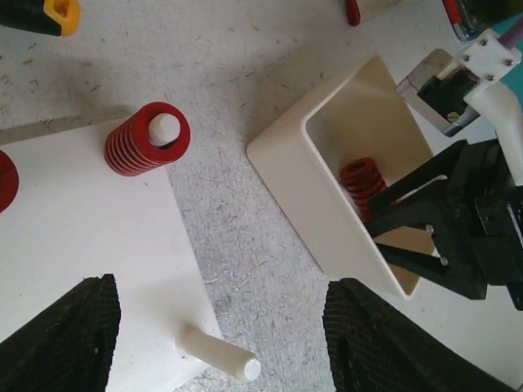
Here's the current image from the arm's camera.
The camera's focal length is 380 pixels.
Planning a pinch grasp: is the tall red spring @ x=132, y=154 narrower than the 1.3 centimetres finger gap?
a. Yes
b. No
b. No
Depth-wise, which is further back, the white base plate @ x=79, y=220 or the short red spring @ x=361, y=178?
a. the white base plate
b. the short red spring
b. the short red spring
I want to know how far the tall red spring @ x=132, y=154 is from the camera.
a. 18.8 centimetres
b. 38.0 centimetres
a. 18.8 centimetres
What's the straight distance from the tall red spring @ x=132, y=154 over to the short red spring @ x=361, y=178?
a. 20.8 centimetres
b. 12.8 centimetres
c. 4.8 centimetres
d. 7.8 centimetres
a. 20.8 centimetres
